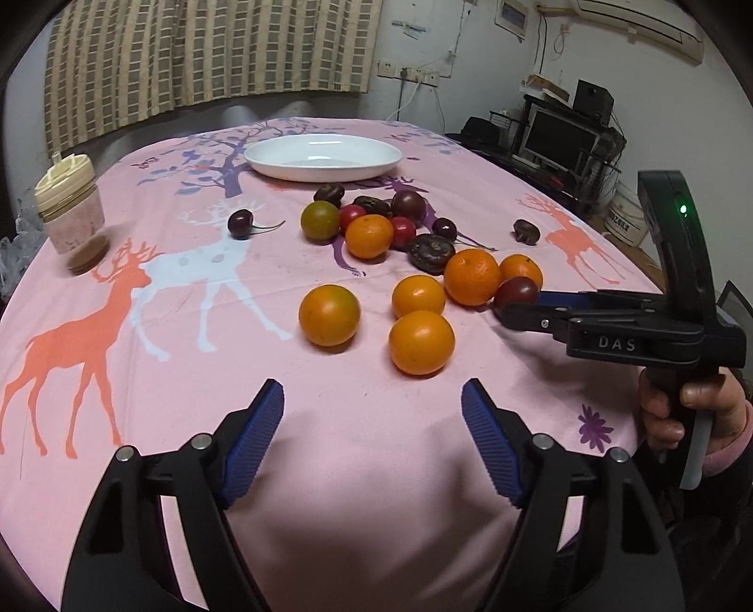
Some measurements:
* **the monitor at pixel (555, 139) / the orange fruit at pixel (422, 338) distance:** 166.2 cm
* **farther from viewpoint the orange fruit at pixel (422, 338) vs the monitor at pixel (555, 139):** the monitor
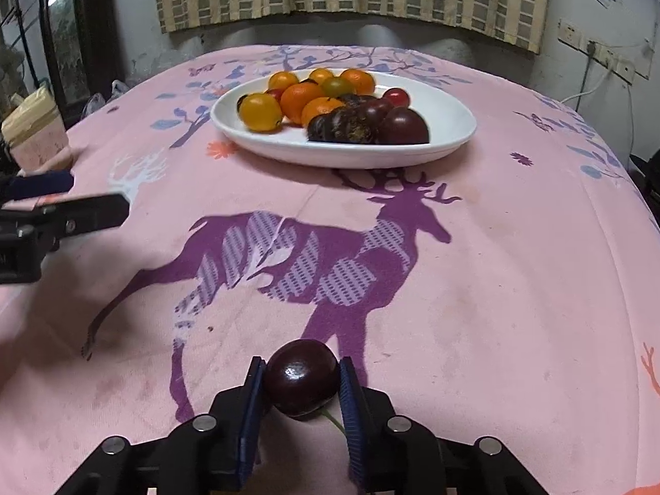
* **the white plate at pixel (451, 123) / the dark fruit at pixel (302, 377) distance:** 27.8 cm
* **farther from viewpoint the dark fruit at pixel (302, 377) vs the white plate at pixel (451, 123):** the white plate
